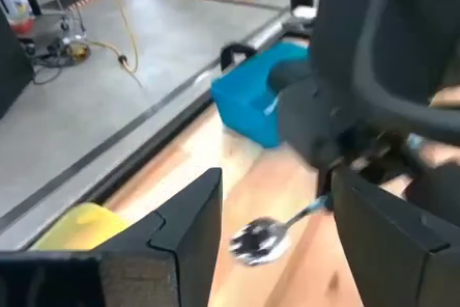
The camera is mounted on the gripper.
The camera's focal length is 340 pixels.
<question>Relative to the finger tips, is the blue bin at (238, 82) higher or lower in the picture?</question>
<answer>higher</answer>
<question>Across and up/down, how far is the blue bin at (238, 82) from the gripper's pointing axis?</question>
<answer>left by 1.0 inches / down by 2.5 inches</answer>
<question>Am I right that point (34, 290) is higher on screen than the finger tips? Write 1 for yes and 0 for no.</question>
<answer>0</answer>
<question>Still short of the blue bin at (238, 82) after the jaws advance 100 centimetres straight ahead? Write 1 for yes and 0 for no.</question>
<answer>0</answer>
